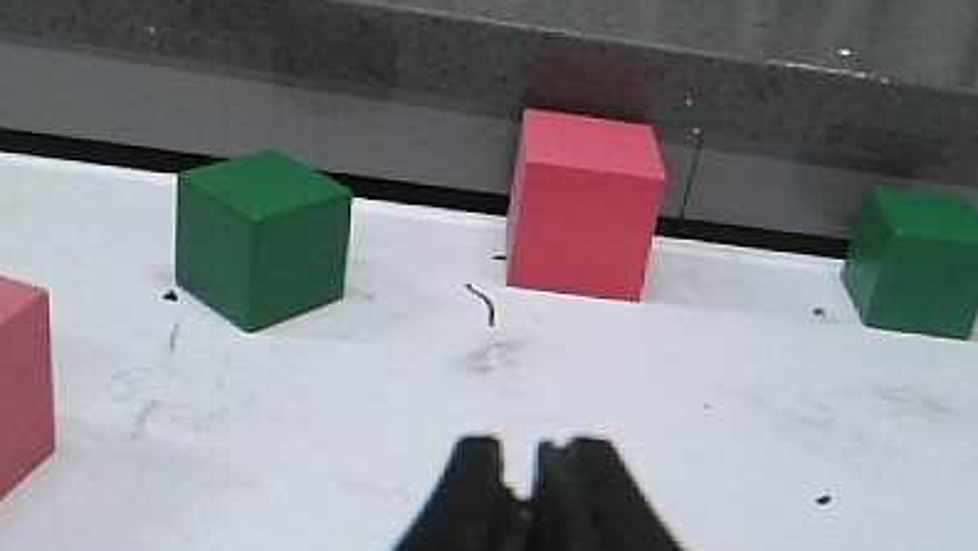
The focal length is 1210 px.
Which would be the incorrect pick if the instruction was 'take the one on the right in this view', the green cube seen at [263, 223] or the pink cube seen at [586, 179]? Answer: The green cube.
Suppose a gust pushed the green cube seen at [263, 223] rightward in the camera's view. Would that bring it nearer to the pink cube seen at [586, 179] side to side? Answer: Yes.
